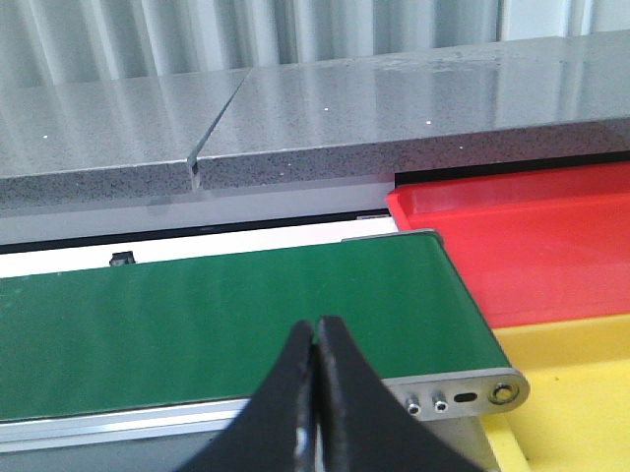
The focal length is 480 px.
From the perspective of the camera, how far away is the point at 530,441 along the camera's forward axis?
289 millimetres

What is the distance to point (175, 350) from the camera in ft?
0.95

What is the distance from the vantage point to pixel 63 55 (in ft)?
3.55

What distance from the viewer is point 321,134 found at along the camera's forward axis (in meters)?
0.56

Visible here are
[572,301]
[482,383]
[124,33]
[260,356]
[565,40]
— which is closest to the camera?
[482,383]

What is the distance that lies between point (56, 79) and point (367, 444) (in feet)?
4.05

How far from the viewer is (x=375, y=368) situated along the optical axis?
260 mm

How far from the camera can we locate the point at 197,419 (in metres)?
0.25

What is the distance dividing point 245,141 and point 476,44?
69.7 centimetres

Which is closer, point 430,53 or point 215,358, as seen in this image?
point 215,358

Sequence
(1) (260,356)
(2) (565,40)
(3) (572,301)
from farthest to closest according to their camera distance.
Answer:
(2) (565,40) → (3) (572,301) → (1) (260,356)

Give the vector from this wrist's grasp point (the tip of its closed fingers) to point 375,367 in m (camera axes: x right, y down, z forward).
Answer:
(0.031, 0.045, 0.144)

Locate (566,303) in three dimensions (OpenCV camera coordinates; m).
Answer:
(0.207, 0.064, 0.398)

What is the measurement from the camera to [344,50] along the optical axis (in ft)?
3.54

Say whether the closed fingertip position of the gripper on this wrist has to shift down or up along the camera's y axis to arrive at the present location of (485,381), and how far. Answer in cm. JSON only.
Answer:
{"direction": "down", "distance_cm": 4.8}

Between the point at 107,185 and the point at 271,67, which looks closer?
the point at 107,185

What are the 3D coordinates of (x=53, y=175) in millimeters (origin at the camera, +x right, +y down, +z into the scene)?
(-274, -52, 518)

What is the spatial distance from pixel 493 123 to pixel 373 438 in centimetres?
52.0

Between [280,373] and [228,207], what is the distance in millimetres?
489

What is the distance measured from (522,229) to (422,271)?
0.746ft

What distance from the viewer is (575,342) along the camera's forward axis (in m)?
0.33

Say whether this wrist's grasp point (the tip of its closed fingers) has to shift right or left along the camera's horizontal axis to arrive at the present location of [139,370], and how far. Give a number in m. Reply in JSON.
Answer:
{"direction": "left", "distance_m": 0.101}

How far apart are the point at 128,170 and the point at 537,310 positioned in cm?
41.6

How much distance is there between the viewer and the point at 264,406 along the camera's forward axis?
0.252ft

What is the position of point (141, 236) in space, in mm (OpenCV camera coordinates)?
(-203, 14, 577)

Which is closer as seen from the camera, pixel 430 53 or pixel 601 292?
pixel 601 292

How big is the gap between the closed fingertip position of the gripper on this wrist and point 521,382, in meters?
0.17
